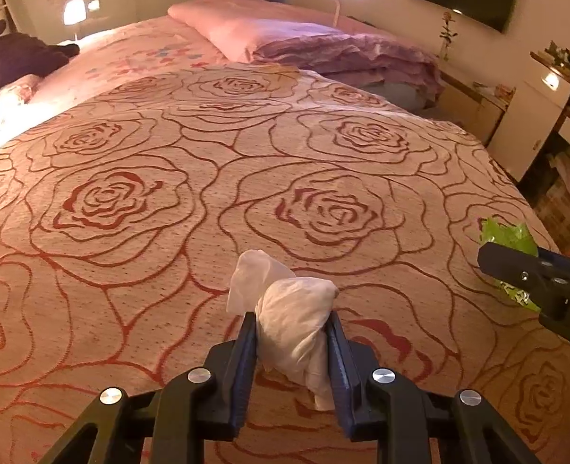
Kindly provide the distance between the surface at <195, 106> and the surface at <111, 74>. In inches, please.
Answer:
30.5 in
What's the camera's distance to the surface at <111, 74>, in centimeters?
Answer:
72.9 cm
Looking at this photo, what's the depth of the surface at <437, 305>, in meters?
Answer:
0.148 m
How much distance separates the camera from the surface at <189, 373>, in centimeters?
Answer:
7.3 cm
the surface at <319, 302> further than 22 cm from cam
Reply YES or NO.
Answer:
NO
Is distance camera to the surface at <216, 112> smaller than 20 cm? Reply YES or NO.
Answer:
NO
